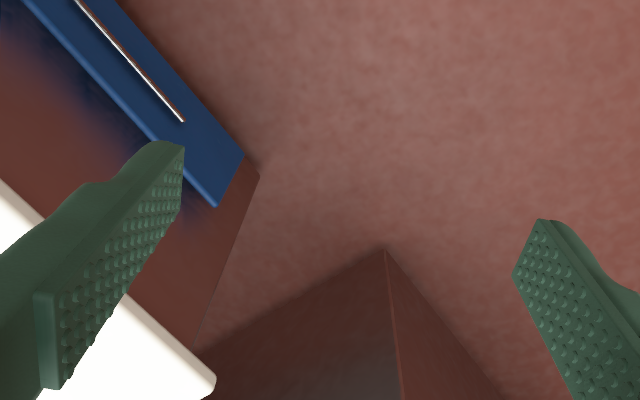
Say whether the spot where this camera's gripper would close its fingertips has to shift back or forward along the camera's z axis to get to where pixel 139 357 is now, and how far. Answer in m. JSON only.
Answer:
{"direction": "forward", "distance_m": 0.576}

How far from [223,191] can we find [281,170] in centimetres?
41.1

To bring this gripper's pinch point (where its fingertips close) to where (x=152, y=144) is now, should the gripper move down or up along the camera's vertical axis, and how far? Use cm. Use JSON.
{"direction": "up", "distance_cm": 2.0}

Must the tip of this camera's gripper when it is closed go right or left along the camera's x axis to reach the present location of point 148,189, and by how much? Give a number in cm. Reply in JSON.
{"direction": "left", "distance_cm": 5.1}

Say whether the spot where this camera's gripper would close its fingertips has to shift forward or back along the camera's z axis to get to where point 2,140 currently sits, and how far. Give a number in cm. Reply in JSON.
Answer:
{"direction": "forward", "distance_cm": 57.6}

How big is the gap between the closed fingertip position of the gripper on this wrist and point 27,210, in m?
0.637

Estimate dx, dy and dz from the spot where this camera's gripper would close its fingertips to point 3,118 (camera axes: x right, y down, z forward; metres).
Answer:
(-0.500, -0.130, 0.601)

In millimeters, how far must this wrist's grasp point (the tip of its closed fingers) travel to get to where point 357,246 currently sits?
1489

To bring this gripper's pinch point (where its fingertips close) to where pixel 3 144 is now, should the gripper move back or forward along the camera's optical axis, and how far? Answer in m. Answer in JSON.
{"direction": "forward", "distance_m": 0.574}

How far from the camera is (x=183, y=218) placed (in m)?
1.006

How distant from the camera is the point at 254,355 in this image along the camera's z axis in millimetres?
1558

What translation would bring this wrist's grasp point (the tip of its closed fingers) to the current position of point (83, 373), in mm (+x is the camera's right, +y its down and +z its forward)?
(-374, 263, 597)

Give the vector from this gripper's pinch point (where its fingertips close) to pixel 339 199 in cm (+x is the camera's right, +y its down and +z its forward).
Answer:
(5.2, -0.6, 140.2)

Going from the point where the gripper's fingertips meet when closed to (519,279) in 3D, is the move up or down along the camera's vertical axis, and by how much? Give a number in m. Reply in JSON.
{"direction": "down", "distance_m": 0.020}

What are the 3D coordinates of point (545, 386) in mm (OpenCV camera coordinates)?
(869, 719, 1863)

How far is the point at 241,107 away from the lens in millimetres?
1428

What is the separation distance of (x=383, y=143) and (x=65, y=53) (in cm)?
86.2

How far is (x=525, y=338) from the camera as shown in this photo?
1.762 metres

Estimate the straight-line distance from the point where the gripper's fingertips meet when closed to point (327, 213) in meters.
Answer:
1.427

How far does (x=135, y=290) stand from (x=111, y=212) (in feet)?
2.437
